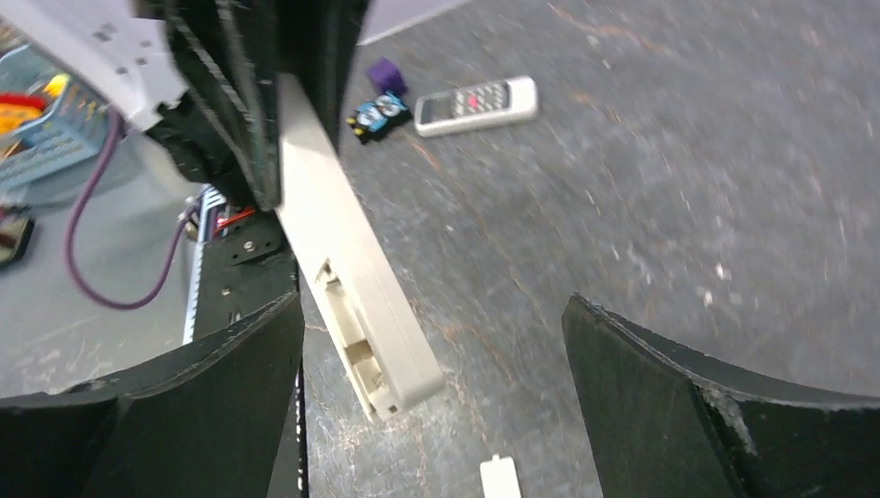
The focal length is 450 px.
> Please give distance of the purple cube at [386, 78] from the white remote at [496, 103]. Give it in metres. Just the number.
0.147
> In the real world, how long is the white remote at [496, 103] in metres? Just the number.
0.134
